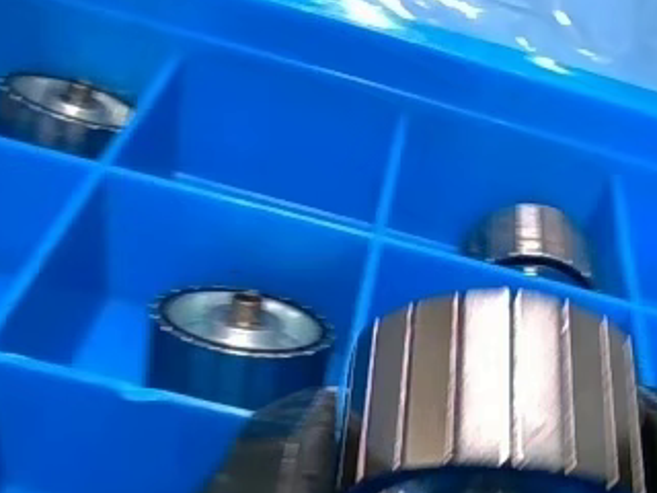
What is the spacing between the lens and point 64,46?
19.4 cm

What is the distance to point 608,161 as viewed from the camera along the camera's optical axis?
0.188 metres

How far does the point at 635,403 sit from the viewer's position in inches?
3.48

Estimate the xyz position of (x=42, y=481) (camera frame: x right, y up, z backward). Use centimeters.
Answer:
(-4.7, -3.9, -13.3)

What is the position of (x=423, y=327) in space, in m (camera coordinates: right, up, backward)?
(0.011, -0.010, -0.094)

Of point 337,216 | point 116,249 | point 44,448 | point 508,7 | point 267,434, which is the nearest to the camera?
point 267,434

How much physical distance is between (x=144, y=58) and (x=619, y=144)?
111 millimetres

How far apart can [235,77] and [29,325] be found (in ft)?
0.266

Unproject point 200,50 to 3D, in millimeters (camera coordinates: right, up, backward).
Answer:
(-28, 43, -190)

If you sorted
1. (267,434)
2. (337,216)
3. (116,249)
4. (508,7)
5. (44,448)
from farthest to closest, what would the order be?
(508,7) → (337,216) → (116,249) → (44,448) → (267,434)

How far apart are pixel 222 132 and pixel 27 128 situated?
0.141ft

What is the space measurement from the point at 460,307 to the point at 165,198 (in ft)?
0.266

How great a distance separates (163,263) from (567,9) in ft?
1.002

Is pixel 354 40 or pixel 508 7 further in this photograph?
pixel 508 7

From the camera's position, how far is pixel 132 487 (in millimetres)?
131

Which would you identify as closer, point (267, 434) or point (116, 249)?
point (267, 434)

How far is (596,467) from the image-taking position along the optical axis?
79 mm

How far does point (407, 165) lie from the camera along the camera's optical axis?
7.66 inches

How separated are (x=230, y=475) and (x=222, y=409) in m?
0.048

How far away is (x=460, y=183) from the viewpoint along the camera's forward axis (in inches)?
7.69

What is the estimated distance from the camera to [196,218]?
0.526 ft

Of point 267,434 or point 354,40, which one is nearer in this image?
point 267,434

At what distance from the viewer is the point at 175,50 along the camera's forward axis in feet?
0.627
